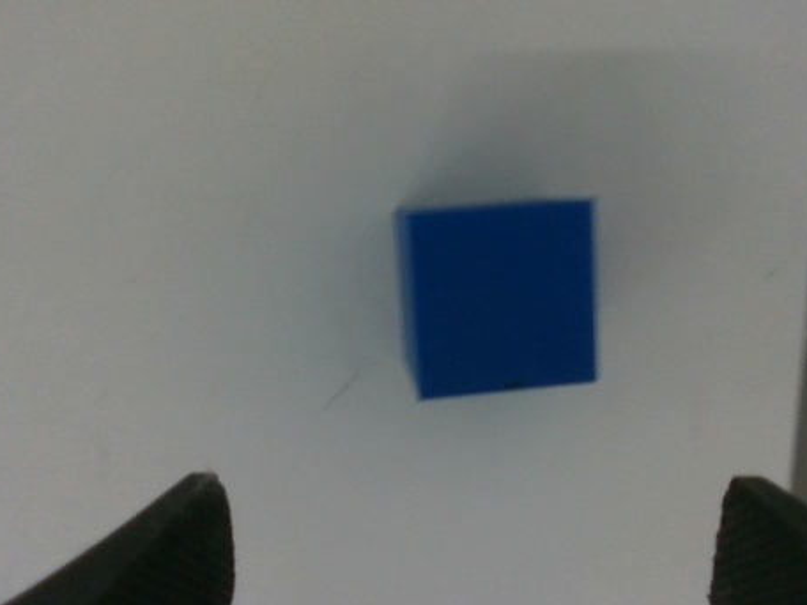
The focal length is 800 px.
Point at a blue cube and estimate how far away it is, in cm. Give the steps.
Pixel: (498, 257)
Edges: (405, 304), (594, 292)
Apparent span = sqrt((594 - 405)^2 + (304 - 292)^2) = 189 px
Real span ≈ 5.3 cm
Depth = focal length * real span / apparent span = 800 * 5.3 / 189 = 22.4 cm
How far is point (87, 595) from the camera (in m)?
0.081
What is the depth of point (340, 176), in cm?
26.0
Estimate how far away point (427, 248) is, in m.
0.216
